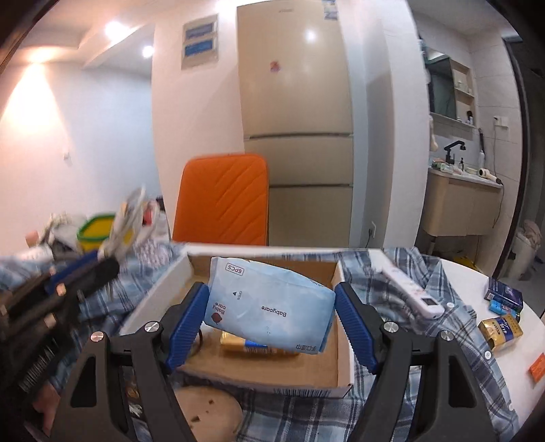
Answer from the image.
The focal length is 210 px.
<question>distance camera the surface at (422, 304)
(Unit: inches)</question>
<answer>7.8</answer>
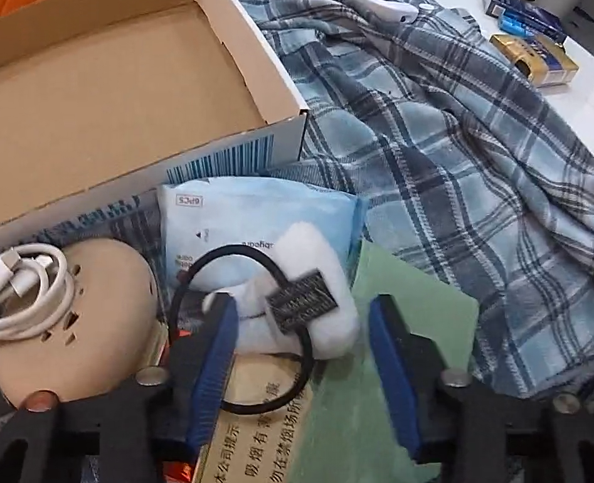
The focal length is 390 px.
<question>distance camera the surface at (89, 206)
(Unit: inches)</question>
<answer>5.7</answer>
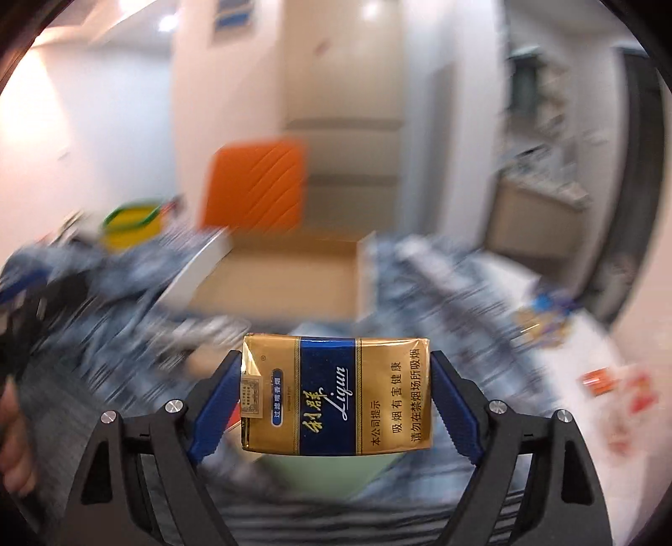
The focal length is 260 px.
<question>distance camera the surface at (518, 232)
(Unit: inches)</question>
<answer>45.9</answer>
